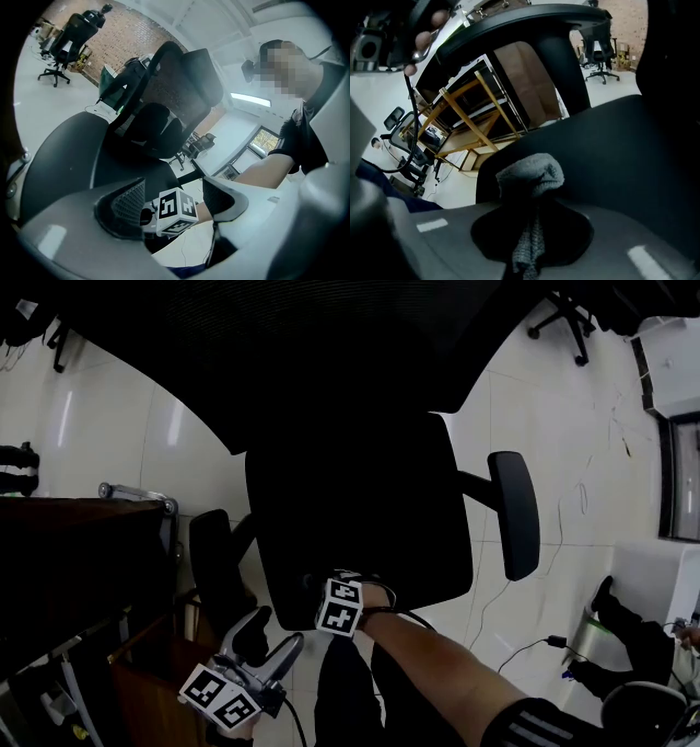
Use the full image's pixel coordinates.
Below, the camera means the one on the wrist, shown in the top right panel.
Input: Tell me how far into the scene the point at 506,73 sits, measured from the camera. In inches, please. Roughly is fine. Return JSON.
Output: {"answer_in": 20}
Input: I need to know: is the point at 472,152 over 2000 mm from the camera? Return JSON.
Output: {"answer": false}
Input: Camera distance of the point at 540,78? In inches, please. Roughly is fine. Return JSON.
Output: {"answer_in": 21}
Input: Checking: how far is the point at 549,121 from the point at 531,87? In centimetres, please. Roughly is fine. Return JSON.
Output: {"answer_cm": 31}
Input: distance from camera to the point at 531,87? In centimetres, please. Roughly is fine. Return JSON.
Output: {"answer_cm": 58}
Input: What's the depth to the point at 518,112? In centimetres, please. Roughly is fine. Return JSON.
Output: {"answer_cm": 68}
